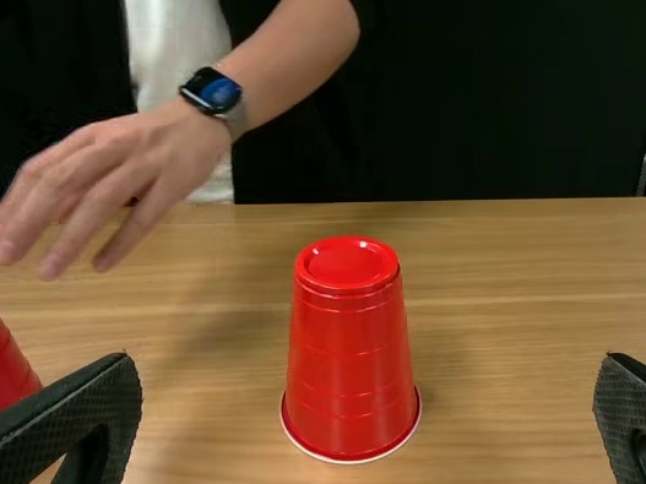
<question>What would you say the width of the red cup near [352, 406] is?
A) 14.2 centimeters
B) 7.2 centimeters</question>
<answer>B</answer>
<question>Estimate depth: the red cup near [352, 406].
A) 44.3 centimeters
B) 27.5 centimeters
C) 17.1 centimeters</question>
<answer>B</answer>
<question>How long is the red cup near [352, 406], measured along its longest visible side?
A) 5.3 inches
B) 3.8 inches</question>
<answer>A</answer>
